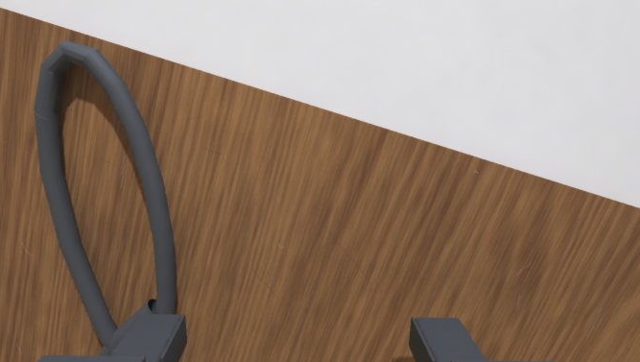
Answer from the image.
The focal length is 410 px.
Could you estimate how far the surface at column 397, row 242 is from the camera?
5.0 in, roughly.

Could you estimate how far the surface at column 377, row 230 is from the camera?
5.0 in, roughly.

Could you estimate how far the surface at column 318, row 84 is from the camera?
4.7 in, roughly.

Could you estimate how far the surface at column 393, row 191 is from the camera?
4.9 in, roughly.

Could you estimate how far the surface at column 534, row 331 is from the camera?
5.2 in, roughly.

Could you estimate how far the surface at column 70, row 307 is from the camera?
5.5 in, roughly.

